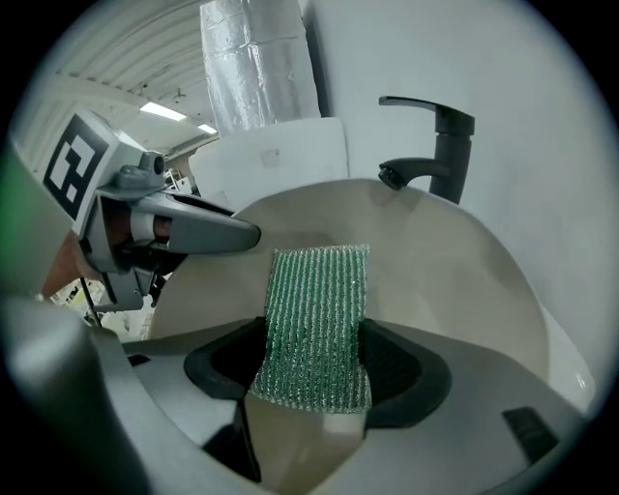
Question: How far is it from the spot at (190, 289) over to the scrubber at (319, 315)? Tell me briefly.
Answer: I get 4.4 inches.

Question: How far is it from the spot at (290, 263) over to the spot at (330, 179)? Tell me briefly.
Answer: I get 18.1 inches.

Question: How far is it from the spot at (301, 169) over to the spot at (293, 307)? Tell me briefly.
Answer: I get 18.0 inches.

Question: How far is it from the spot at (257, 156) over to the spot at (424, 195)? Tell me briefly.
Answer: I get 17.4 inches.

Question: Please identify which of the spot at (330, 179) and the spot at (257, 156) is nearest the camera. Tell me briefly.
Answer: The spot at (257, 156) is closer to the camera.

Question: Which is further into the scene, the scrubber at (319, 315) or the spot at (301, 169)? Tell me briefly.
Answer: The spot at (301, 169) lies farther out.

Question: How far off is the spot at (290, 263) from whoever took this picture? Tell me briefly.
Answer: That's 4.2 inches.

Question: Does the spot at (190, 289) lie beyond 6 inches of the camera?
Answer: No.

